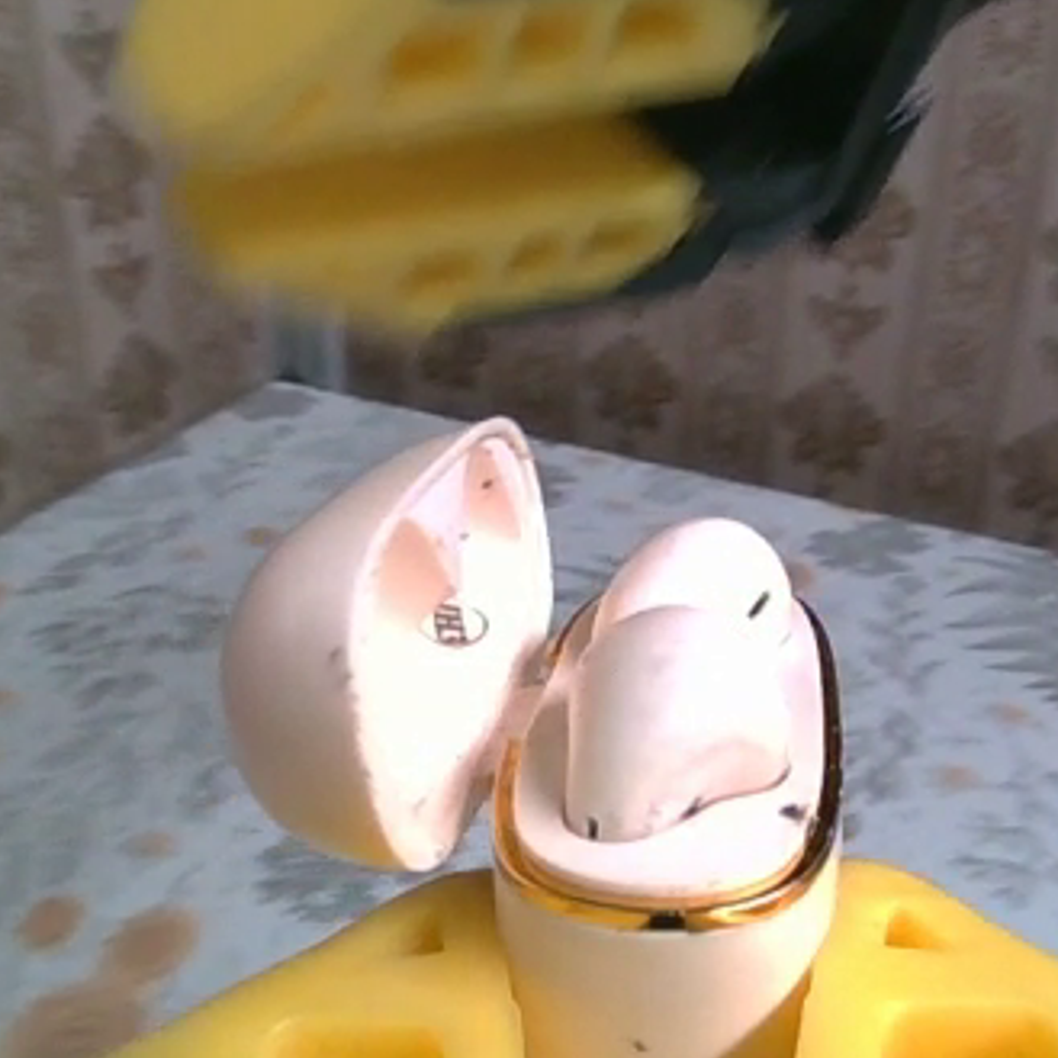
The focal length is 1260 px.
In the camera view, which way is the lid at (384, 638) from the pale earbud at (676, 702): left or right? Left.
Is a finger opening of 30 millimetres too small for the pale earbud? No.
